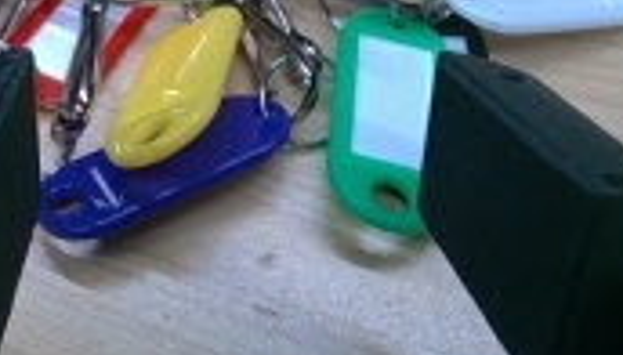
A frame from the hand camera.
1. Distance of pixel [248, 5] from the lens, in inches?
6in or so.
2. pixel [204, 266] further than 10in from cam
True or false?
False
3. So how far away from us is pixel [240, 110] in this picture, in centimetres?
14cm from the camera.
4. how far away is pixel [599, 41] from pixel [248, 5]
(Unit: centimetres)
It's about 7cm.
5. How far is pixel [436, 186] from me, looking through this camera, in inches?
I'd say 4in.
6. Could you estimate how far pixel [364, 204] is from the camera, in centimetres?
About 13cm from the camera.
